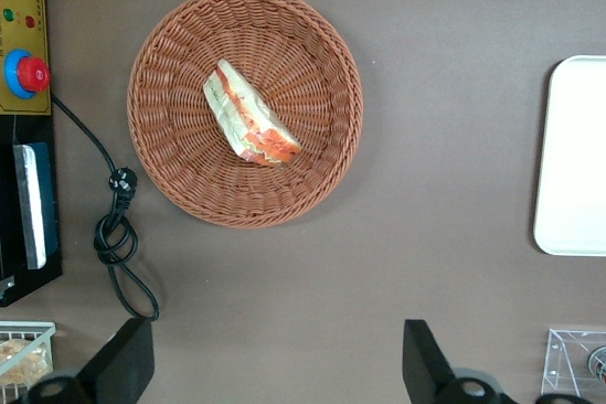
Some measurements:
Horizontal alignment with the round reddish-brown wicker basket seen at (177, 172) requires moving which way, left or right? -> Left.
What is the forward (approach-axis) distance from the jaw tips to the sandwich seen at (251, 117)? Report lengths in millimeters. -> 319 mm.
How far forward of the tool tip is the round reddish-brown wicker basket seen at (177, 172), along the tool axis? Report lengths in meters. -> 0.410 m.
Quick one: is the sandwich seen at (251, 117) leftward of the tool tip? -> Yes.
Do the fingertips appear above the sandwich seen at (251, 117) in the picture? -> No.
